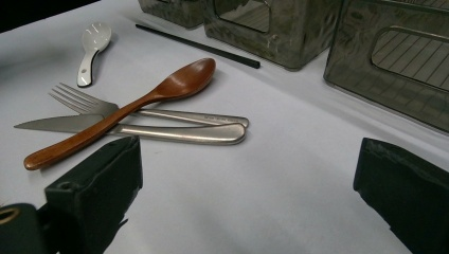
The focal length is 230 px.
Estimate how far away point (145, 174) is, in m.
0.17
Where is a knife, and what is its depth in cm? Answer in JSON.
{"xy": [159, 131], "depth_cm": 19.3}
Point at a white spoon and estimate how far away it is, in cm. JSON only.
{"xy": [93, 44], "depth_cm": 31.5}
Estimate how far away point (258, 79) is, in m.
0.23
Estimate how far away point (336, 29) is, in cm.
17.9
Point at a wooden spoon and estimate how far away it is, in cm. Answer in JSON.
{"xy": [159, 95], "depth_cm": 21.4}
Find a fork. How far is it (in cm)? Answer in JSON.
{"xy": [79, 100], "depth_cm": 24.6}
